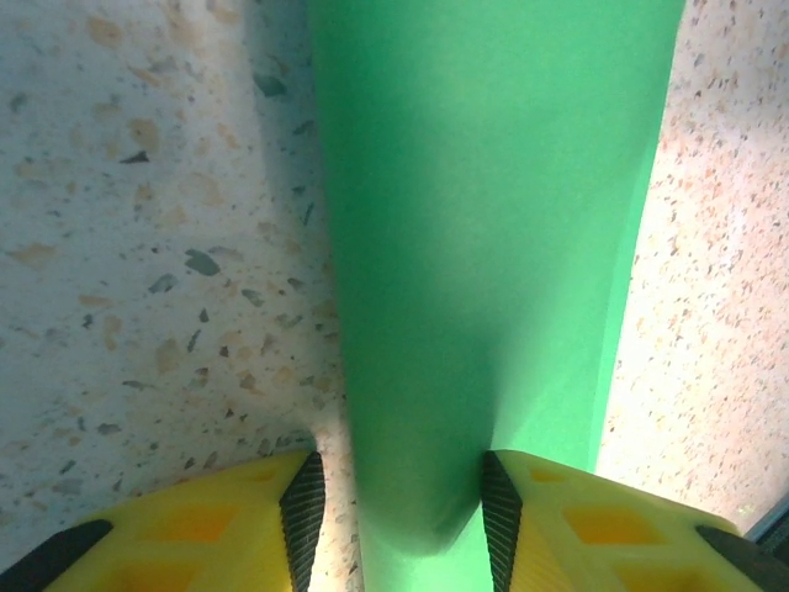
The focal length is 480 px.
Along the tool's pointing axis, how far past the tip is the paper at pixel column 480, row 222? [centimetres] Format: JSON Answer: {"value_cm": 0.5}
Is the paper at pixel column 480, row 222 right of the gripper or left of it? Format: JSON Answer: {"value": "right"}
